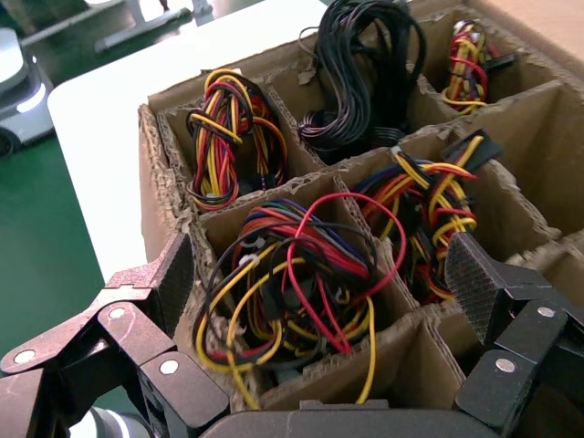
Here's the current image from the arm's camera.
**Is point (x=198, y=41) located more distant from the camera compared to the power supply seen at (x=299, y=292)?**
yep

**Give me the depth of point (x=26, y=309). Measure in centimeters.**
I'd estimate 120.8 cm.

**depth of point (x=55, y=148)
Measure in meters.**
Estimated at 1.614 m.

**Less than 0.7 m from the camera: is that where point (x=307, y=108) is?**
yep

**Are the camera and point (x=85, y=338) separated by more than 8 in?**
nope

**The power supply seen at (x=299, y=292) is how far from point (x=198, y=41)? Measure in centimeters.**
I'd say 76.8 cm.

